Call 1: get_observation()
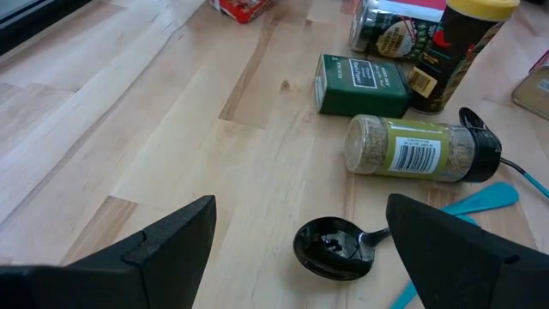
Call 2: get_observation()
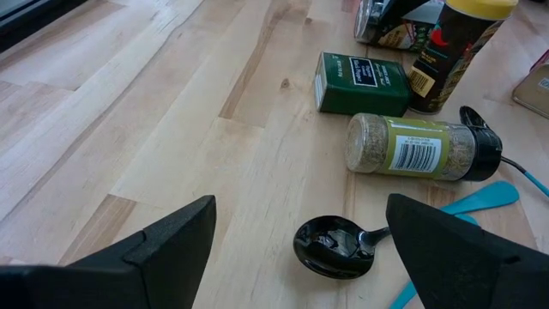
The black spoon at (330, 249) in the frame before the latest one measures 3.8 cm across.
